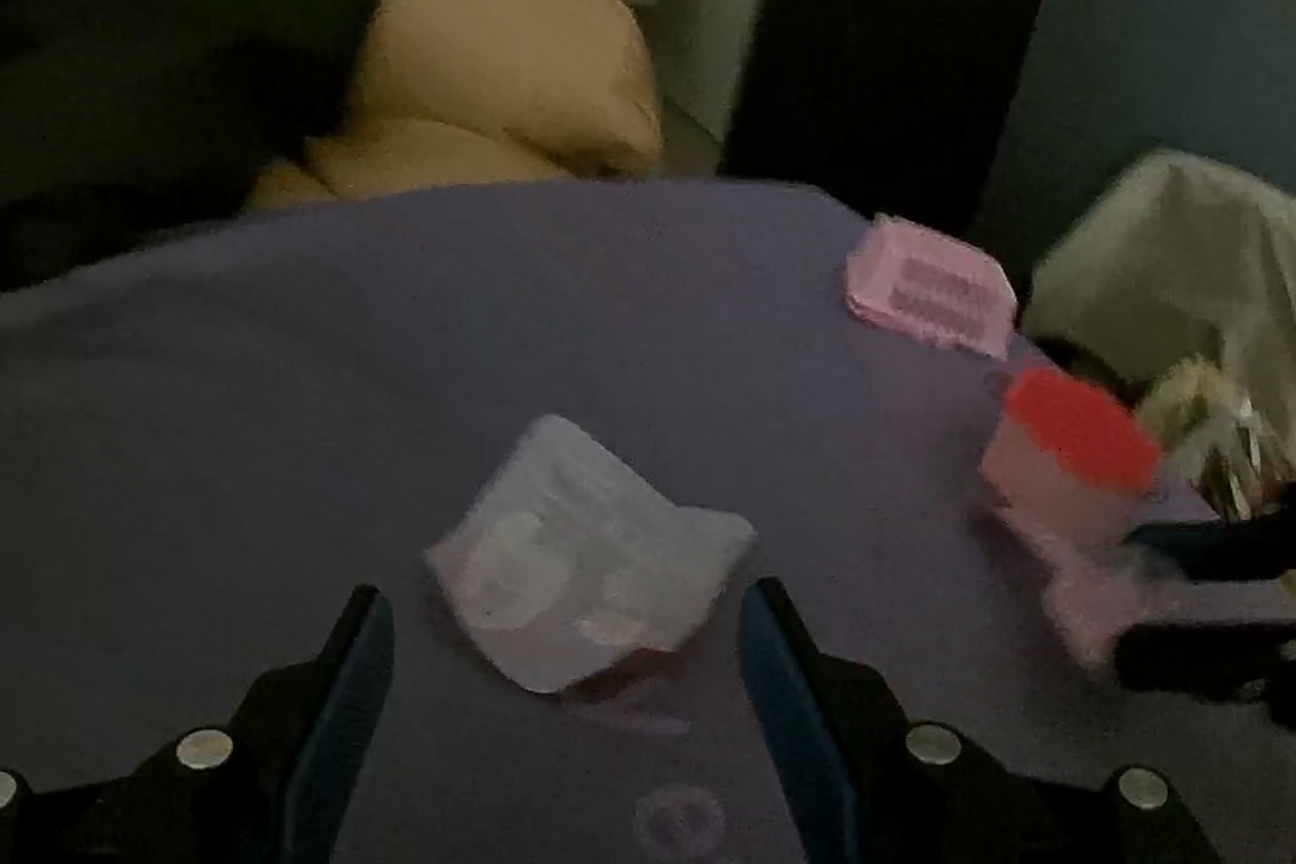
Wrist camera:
Would the crumpled wrapper seen at [588, 564] go between two walls 4 cm apart?
No.
what depth is the crumpled wrapper seen at [588, 564] at
Reply in plain English.
I'd say 19.6 cm.
